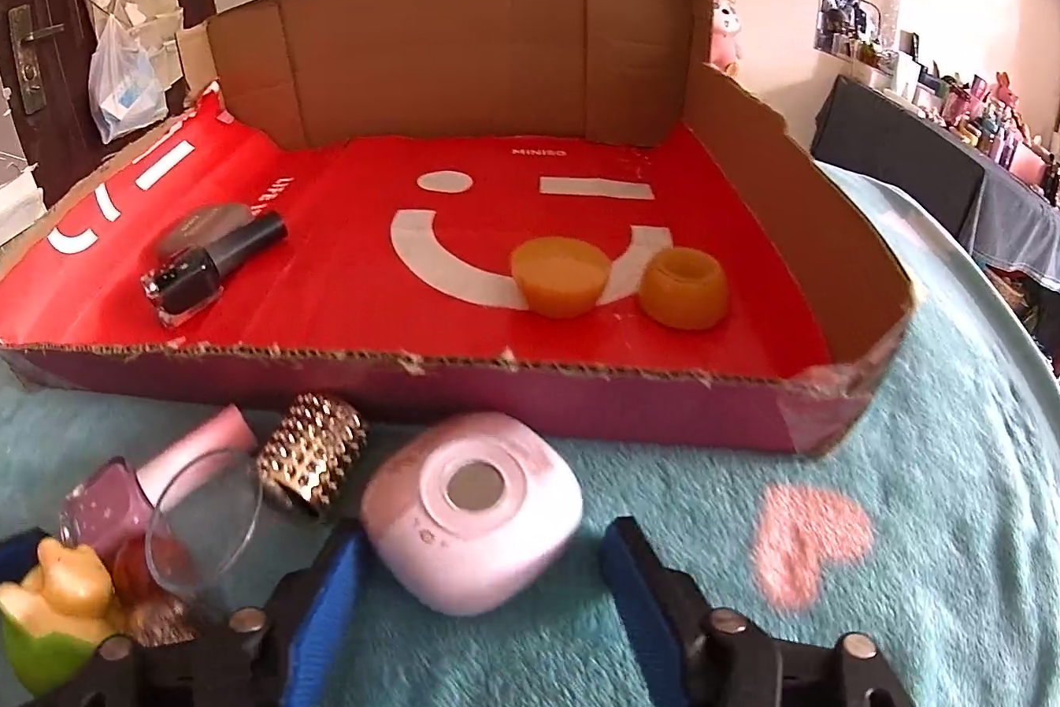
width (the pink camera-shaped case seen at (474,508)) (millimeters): 48
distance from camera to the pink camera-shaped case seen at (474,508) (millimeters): 106
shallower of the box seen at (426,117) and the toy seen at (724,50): box
